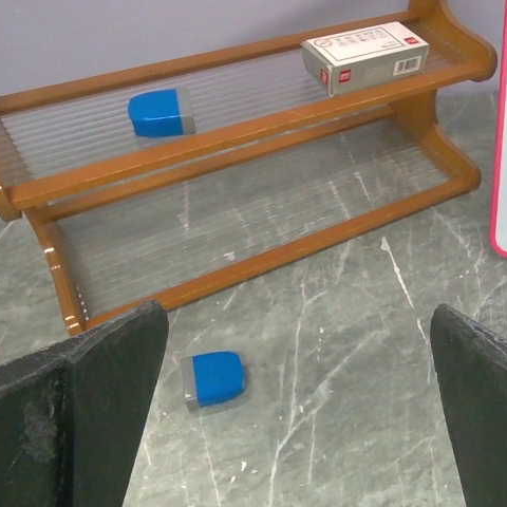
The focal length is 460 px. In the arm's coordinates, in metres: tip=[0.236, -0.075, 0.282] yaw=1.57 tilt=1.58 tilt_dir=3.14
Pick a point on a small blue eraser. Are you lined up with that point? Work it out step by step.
Small blue eraser: at (160, 110)
Going straight down, the gripper lands at: (280, 498)
Gap right in the picture: about -0.119 m
Gap up in the picture: about 0.254 m
Picture right, in the arm's axes = (cos(yaw), sin(yaw)) = (cos(1.57), sin(1.57)) = (0.001, 1.000)
Picture up, in the arm's axes = (-sin(yaw), cos(yaw)) = (-1.000, 0.001)
Move = gap right * picture right + gap up * picture up = -0.119 * (0.001, 1.000) + 0.254 * (-1.000, 0.001) = (-0.254, -0.119) m
Goal = tip + move = (0.236, -0.075) + (-0.254, -0.119) = (-0.018, -0.194) m
Distance to move = sqrt((-0.254)^2 + (-0.119)^2) = 0.280 m
Lined up (within 0.02 m)? 0.280 >= 0.02, so no
